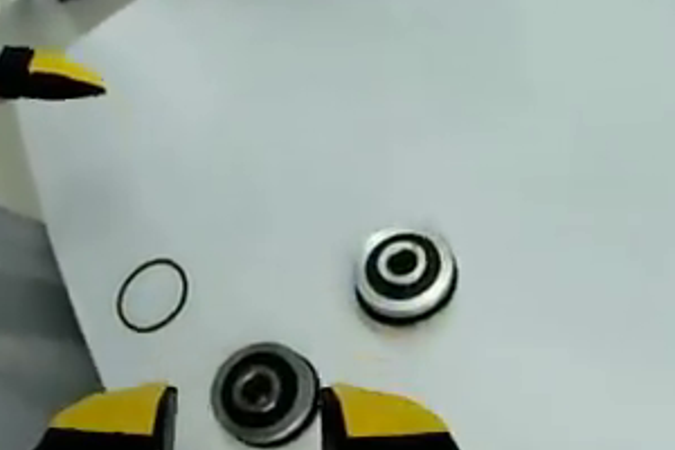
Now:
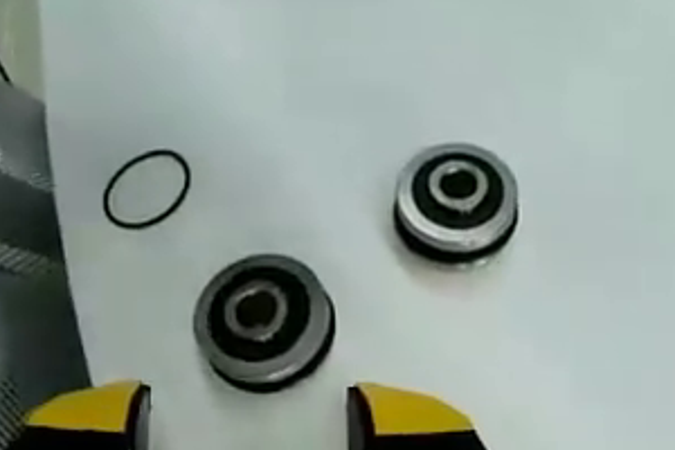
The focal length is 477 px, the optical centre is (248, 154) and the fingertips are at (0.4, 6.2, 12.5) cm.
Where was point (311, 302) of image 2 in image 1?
[298, 377]
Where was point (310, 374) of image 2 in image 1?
[305, 430]
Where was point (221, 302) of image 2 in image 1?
[229, 386]
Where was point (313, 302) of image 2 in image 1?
[300, 377]
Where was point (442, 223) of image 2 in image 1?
[392, 297]
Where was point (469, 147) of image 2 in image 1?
[408, 227]
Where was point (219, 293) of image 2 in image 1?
[226, 379]
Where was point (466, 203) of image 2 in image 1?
[410, 277]
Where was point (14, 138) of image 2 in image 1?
[19, 254]
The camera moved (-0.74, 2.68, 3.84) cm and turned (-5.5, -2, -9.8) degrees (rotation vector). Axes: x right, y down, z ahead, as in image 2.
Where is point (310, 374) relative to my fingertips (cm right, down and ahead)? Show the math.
In image 1: (305, 430)
Lens distortion: too large to triangulate
Depth by eye ≈ 13.5 cm
Right of the camera ≈ 1.9 cm
Down from the camera ≈ 6.8 cm
From the fingertips = (right, down, depth) - fingertips = (1.9, 6.8, 13.5) - (0.4, 6.2, 12.5) = (1.5, 0.6, 1.0) cm
Would the fingertips close on that exact spot? maybe
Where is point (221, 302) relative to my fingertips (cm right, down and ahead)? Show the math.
In image 1: (229, 386)
Lens distortion: too large to triangulate
Depth by eye ≈ 14.2 cm
Right of the camera ≈ -0.8 cm
Down from the camera ≈ 4.6 cm
From the fingertips = (right, down, depth) - fingertips = (-0.8, 4.6, 14.2) - (0.4, 6.2, 12.5) = (-1.2, -1.6, 1.7) cm
Would the fingertips close on that exact spot? no
